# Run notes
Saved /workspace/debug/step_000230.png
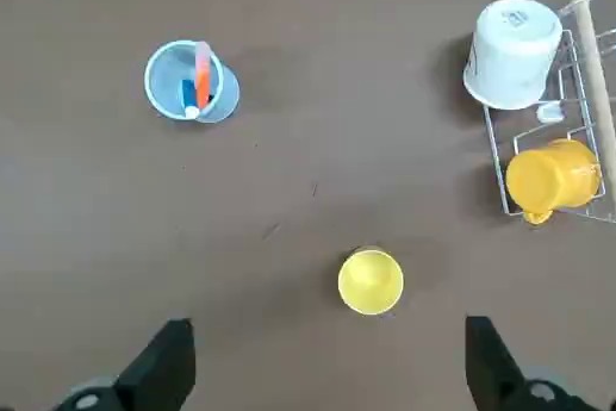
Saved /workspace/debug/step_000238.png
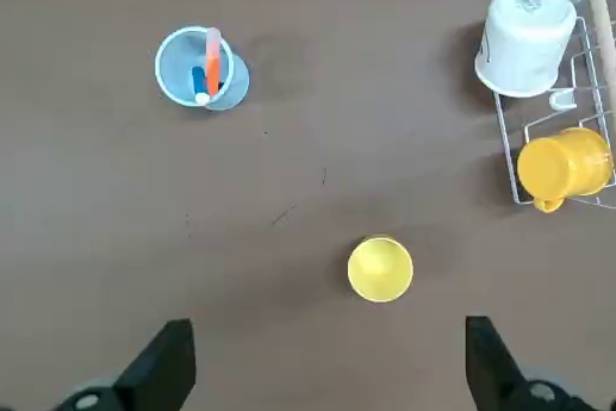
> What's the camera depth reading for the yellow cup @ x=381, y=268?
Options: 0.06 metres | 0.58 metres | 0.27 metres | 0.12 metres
0.58 metres
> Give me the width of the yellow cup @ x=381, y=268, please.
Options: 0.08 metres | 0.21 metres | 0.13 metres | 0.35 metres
0.08 metres
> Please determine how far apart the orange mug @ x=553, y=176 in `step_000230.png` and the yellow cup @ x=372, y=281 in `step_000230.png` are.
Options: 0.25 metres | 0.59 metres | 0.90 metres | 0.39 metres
0.25 metres
